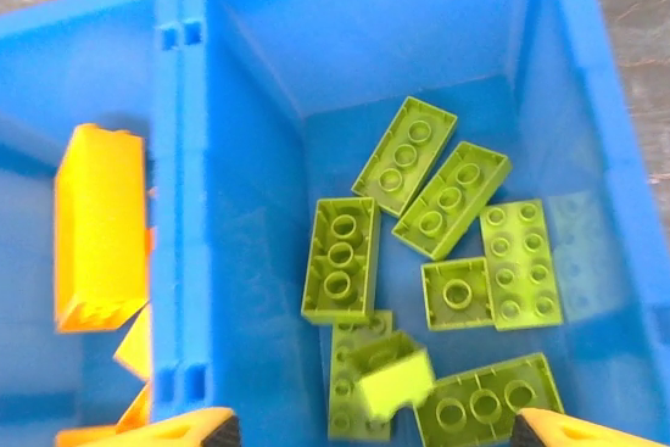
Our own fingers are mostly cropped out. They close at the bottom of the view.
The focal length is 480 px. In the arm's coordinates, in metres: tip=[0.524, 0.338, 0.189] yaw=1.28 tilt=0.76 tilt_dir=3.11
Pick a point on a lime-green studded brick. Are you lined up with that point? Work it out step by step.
Lime-green studded brick: at (470, 409)
Going straight down, the gripper lands at: (442, 404)
Error right in the image ≈ 0.012 m
Error up in the image ≈ -0.002 m
Image right, in the arm's axes = (cos(yaw), sin(yaw)) = (cos(1.28), sin(1.28)) = (0.287, 0.958)
Image up, in the arm's axes = (-sin(yaw), cos(yaw)) = (-0.958, 0.287)
Move = error right · image right + error up · image up = 0.012 · (0.287, 0.958) + (-0.002) · (-0.958, 0.287) = (0.005, 0.011) m
Goal = tip + move = (0.524, 0.338) + (0.005, 0.011) = (0.529, 0.349) m
Distance to move = √(0.005² + 0.011²) = 0.012 m
Lined up (within 0.02 m)? 0.012 < 0.02, so yes
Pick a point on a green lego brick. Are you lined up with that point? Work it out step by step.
Green lego brick: at (413, 141)
Going straight down, the gripper lands at: (442, 404)
Error right in the image ≈ -0.011 m
Error up in the image ≈ 0.138 m
Image right, in the arm's axes = (cos(yaw), sin(yaw)) = (cos(1.28), sin(1.28)) = (0.287, 0.958)
Image up, in the arm's axes = (-sin(yaw), cos(yaw)) = (-0.958, 0.287)
Move = error right · image right + error up · image up = -0.011 · (0.287, 0.958) + 0.138 · (-0.958, 0.287) = (-0.135, 0.029) m
Goal = tip + move = (0.524, 0.338) + (-0.135, 0.029) = (0.389, 0.367) m
Distance to move = √((-0.135)² + 0.029²) = 0.138 m
Lined up (within 0.02 m)? 0.138 ≥ 0.02, so no
